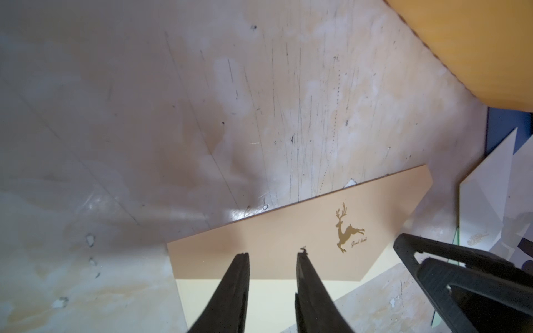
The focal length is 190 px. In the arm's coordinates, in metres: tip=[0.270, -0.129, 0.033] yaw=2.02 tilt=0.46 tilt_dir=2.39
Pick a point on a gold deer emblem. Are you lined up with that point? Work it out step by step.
Gold deer emblem: pixel (345, 236)
Going straight down, the gripper lands at: (252, 235)
Error right in the picture ≈ 0.080 m
Error up in the picture ≈ -0.027 m
Picture right, in the arm's axes = (cos(yaw), sin(yaw)) = (cos(2.02), sin(2.02)) = (-0.434, 0.901)
Picture up, in the arm's axes = (-sin(yaw), cos(yaw)) = (-0.901, -0.434)
Move = error right × picture right + error up × picture up = 0.080 × (-0.434, 0.901) + (-0.027) × (-0.901, -0.434) = (-0.010, 0.084) m
Goal = tip + move = (0.270, -0.129) + (-0.010, 0.084) = (0.260, -0.045) m
Distance to move = √((-0.010)² + 0.084²) = 0.085 m
Lined up (within 0.02 m)? 0.085 ≥ 0.02, so no
